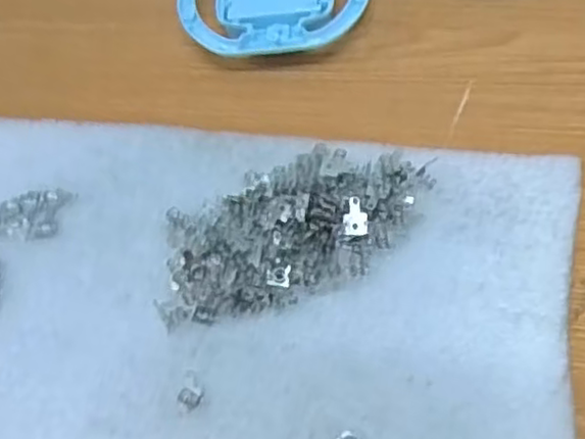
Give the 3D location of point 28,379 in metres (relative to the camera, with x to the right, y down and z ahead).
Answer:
(-0.109, 0.066, 0.309)

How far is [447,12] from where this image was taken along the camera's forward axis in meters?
0.397

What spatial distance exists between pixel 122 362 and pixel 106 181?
96 mm

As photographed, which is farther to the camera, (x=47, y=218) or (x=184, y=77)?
(x=184, y=77)

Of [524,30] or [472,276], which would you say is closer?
[472,276]

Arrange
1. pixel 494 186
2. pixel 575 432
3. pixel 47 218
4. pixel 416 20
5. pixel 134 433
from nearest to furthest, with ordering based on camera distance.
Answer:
pixel 575 432, pixel 134 433, pixel 494 186, pixel 47 218, pixel 416 20

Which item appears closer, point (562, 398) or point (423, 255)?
point (562, 398)

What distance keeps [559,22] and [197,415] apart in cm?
27.5

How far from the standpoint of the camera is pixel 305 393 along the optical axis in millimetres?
284

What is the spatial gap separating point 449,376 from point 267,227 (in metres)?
0.101

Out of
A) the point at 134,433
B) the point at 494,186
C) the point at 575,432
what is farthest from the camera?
the point at 494,186

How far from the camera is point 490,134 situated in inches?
13.55

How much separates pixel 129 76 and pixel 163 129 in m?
0.056

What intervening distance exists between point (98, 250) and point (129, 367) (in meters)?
0.061

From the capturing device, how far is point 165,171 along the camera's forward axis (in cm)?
35.4

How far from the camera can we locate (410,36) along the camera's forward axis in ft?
1.283

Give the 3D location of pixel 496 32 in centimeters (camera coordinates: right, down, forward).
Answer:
(11.2, -10.3, 38.3)

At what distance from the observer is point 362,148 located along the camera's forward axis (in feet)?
1.102

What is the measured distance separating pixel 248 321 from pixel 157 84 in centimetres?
16.1

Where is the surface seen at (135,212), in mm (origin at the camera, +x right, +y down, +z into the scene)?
(-74, -3, 345)

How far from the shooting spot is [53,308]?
0.324 metres

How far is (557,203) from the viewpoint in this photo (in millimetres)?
307

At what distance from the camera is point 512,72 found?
366 mm
